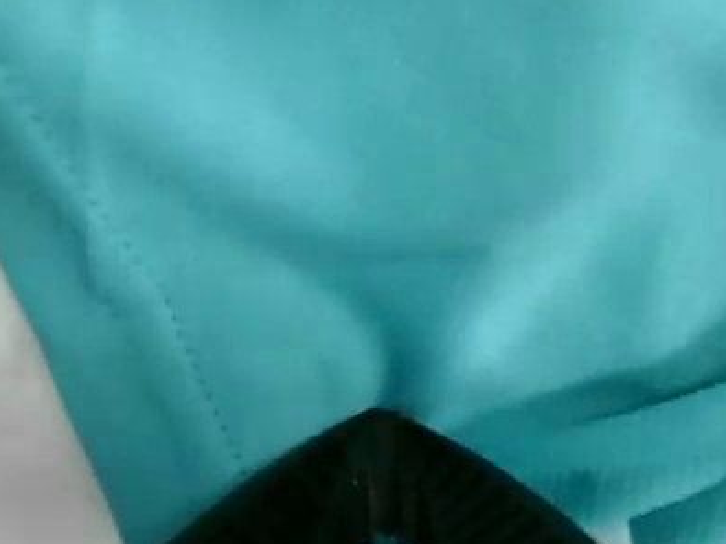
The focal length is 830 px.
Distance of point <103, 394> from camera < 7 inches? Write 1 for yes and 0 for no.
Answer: 1
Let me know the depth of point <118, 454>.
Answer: 4.9 inches
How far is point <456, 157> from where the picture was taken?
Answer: 4.5 inches
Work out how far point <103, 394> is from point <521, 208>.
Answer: 2.6 inches
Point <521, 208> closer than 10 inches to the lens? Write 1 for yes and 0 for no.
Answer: 1
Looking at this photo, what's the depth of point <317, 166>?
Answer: 4.5 inches
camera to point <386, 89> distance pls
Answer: 4.4 inches
